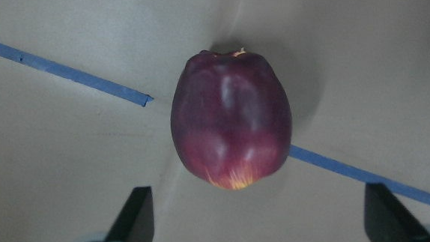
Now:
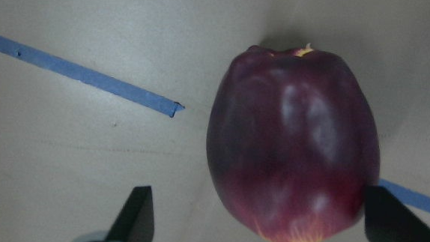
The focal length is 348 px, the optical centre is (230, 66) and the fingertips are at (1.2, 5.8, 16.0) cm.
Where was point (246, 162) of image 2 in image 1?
[198, 131]
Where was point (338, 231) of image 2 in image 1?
[263, 174]
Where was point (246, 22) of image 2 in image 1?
[198, 33]
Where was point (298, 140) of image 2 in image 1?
[233, 113]
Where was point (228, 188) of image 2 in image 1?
[187, 150]
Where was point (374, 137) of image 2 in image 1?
[287, 108]
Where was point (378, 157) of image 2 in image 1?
[291, 123]
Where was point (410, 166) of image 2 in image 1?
[324, 139]
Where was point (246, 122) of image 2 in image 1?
[198, 102]
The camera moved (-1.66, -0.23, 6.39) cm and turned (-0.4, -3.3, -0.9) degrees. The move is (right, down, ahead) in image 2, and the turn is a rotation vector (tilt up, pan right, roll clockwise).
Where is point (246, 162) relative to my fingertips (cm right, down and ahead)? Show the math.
Same point in image 1: (198, 131)
Lens distortion: small
Corrected for the turn = (198, 131) rotated by (0.4, 3.3, 0.9) degrees = (217, 128)
Shift in y = 128 - 162 = -34 px
Pixels from centre = 128 - 66 = 62 px
Depth = (focal length * move down - pixels from centre * move ahead) / shift = (348 * (-0.23) - 62 * 6.39) / (-34) = (-80.04 - 396.18) / (-34) = -476.22 / (-34) = 14.0 cm
Right of the camera = (x - centre x) * depth / focal length = (246 - 230) * 14.0 / 348 = 0.6 cm
Down from the camera = (y - centre y) * depth / focal length = (162 - 66) * 14.0 / 348 = 3.9 cm
Offset = (right, down, depth) - fingertips = (0.6, 3.9, 14.0) - (1.2, 5.8, 16.0) = (-0.6, -1.9, -2.0) cm
Would the fingertips close on that exact spot? no
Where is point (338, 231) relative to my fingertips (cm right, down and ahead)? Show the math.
Same point in image 1: (263, 174)
Lens distortion: small
Corrected for the turn = (263, 174) rotated by (0.4, 3.3, 0.9) degrees = (282, 173)
Shift in y = 173 - 231 = -58 px
Pixels from centre = 173 - 66 = 107 px
Depth = (focal length * move down - pixels from centre * move ahead) / shift = (348 * (-0.23) - 107 * 6.39) / (-58) = (-80.04 - 683.73) / (-58) = -763.77 / (-58) = 13.2 cm
Right of the camera = (x - centre x) * depth / focal length = (338 - 230) * 13.2 / 348 = 4.1 cm
Down from the camera = (y - centre y) * depth / focal length = (231 - 66) * 13.2 / 348 = 6.3 cm
Offset = (right, down, depth) - fingertips = (4.1, 6.3, 13.2) - (1.2, 5.8, 16.0) = (2.9, 0.5, -2.8) cm
Would the fingertips close on that exact spot? maybe
